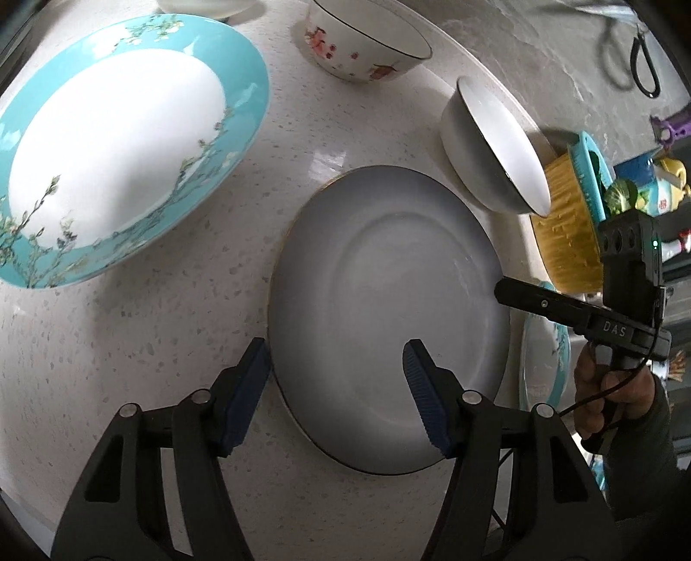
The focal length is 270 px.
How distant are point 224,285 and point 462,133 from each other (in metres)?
0.229

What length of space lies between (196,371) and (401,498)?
0.623 ft

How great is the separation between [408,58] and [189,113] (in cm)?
17.6

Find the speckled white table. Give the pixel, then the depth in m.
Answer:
[182, 328], 0.124 m

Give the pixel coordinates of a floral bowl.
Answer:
(367, 48)

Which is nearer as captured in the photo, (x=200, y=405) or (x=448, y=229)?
(x=200, y=405)

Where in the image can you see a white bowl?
[497,147]

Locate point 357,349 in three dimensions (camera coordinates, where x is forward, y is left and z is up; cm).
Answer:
(15.9, -1.1, -4.3)

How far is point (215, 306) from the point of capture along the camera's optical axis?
0.443ft

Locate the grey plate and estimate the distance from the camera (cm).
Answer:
[389, 319], 17.4 cm

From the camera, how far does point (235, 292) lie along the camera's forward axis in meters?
0.141

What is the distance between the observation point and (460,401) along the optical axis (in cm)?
7.2

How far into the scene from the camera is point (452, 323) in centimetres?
19.9

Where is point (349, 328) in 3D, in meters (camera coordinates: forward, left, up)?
(0.159, -0.006, -0.029)

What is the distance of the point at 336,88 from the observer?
20.2cm

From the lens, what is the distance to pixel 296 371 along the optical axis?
0.136 metres

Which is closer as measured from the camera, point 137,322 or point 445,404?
point 445,404

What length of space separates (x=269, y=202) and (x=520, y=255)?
1.043ft

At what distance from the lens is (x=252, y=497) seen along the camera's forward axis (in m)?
0.119

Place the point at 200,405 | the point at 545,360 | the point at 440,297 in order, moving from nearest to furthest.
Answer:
1. the point at 200,405
2. the point at 440,297
3. the point at 545,360

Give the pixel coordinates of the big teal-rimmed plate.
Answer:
[125, 143]

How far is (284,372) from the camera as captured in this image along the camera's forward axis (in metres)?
0.132
